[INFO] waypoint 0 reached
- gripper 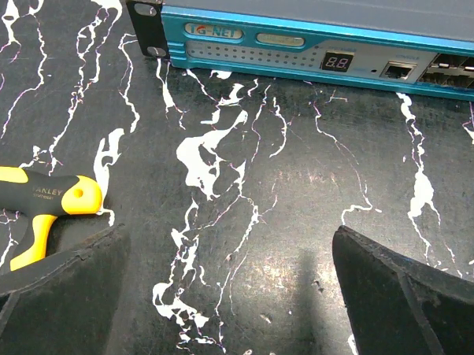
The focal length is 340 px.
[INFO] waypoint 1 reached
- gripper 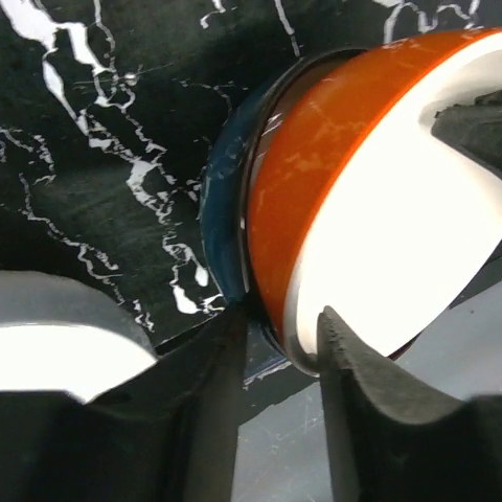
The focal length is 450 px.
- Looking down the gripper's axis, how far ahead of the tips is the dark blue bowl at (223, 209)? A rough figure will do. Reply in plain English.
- Something like 2 centimeters.
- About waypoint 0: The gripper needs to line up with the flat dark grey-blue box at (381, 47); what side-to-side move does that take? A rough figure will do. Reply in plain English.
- Approximately 8 centimeters to the right.
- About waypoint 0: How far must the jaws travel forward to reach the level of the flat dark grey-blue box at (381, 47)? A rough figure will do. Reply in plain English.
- About 9 centimeters along the axis.
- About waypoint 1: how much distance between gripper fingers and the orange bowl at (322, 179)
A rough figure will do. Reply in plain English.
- Close to 5 centimeters.
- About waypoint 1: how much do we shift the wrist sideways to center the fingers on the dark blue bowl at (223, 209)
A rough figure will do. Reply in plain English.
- 2 centimeters to the left or so.
